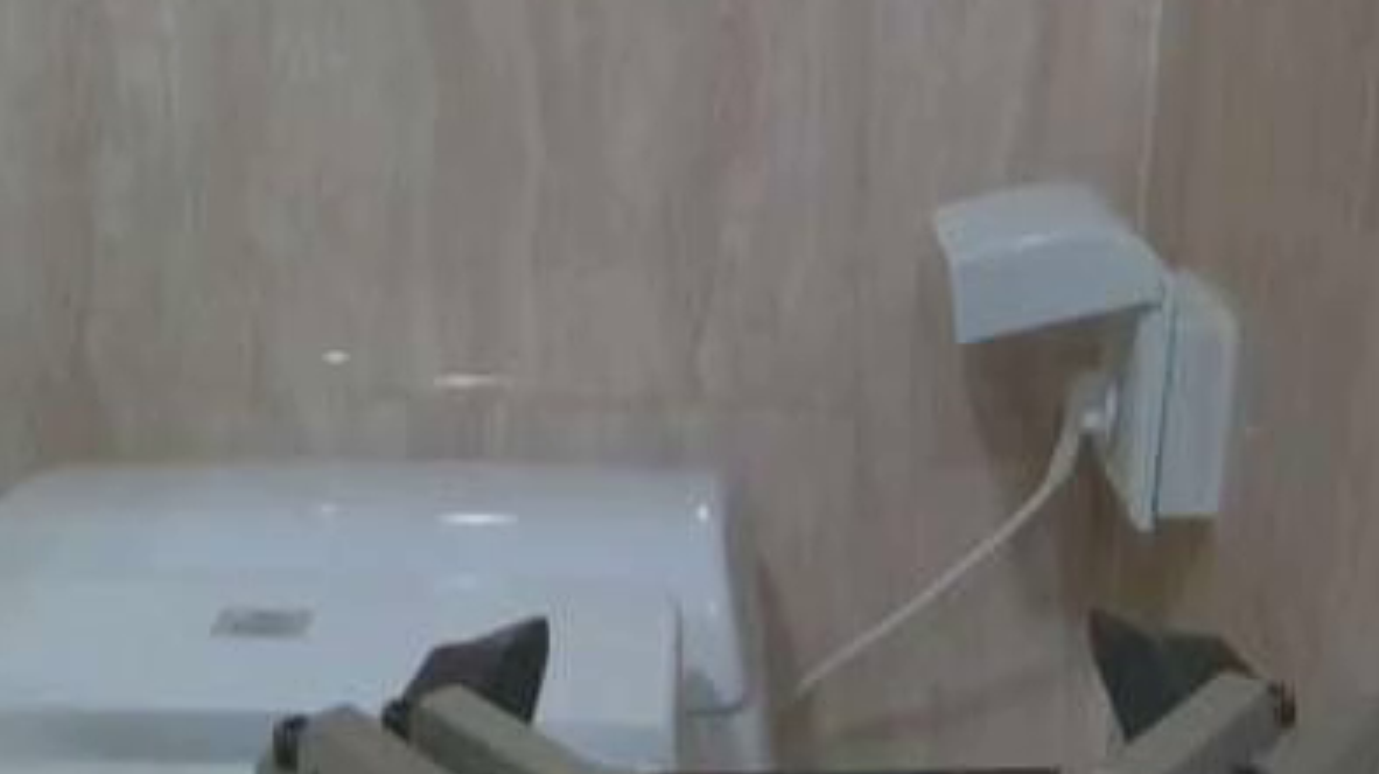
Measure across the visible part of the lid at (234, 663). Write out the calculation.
Real size ≈ 7.9 cm
Opposite edges: (234, 758), (235, 579)
Size in pixels = √((235 − 234)² + (758 − 579)²) = 179 px
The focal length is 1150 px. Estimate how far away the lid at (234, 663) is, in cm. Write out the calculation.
Depth = focal length × real size / size in pixels = 1150 × 7.9 / 179 = 50.8 cm
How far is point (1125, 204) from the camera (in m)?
0.749
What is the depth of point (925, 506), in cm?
78.3
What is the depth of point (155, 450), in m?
0.764
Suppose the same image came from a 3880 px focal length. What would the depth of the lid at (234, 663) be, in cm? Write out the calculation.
Depth = focal length × real size / size in pixels = 3880 × 7.9 / 179 = 171.2 cm
